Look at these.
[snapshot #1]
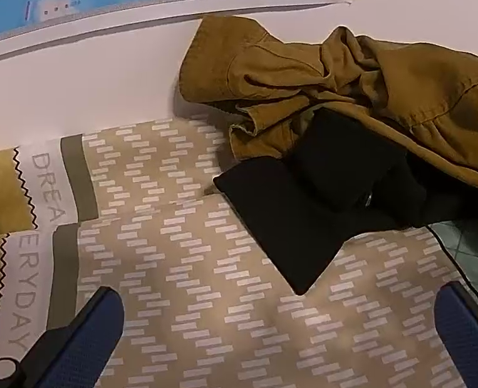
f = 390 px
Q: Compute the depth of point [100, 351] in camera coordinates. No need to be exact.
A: The camera depth at point [100, 351] is 95 mm.
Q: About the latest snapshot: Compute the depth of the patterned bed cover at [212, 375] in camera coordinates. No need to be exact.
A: From where the picture was taken, the patterned bed cover at [212, 375] is about 210 mm away.
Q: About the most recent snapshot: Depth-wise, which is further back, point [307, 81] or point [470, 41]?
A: Between point [307, 81] and point [470, 41], the more distant from the lens is point [470, 41].
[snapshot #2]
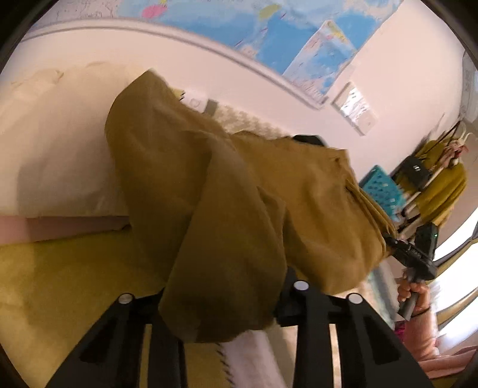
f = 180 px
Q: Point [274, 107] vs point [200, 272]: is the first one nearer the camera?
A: no
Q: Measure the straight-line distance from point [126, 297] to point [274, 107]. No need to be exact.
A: Measured in 3D, the distance from point [126, 297] to point [274, 107] is 430 mm.
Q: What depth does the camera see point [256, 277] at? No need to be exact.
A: The picture puts point [256, 277] at a depth of 76 mm.
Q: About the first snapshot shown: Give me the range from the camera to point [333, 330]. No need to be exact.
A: Point [333, 330] has a depth from the camera of 226 mm.
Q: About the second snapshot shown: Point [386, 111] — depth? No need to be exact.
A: Point [386, 111] lies at roughly 446 mm from the camera.
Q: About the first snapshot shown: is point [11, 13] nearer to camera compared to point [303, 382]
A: no
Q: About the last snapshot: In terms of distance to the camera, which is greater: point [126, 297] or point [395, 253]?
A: Of point [126, 297] and point [395, 253], the more remote from the camera is point [395, 253].
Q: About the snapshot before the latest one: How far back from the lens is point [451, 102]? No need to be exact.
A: Along the camera's viewing axis, point [451, 102] is 233 mm out.
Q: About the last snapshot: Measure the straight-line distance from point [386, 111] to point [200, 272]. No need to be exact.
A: From point [386, 111] to point [200, 272] it is 759 mm.
